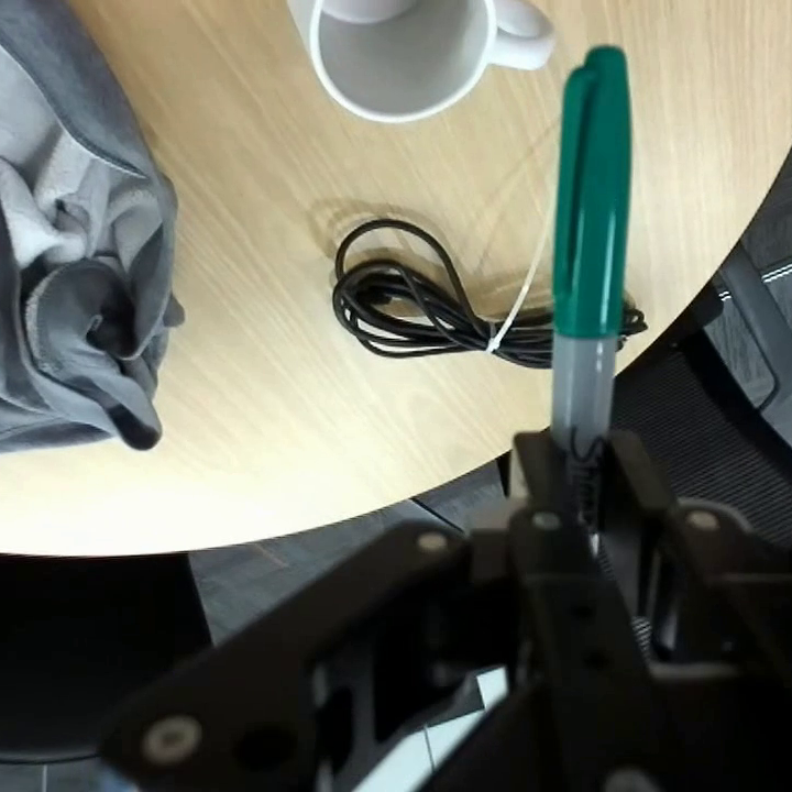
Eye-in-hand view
Physically, the green cap is about 52 mm in length.
To fit around the green cap, the fingers should spread 13 mm.
The z-distance from the camera to the green cap is 144 mm.
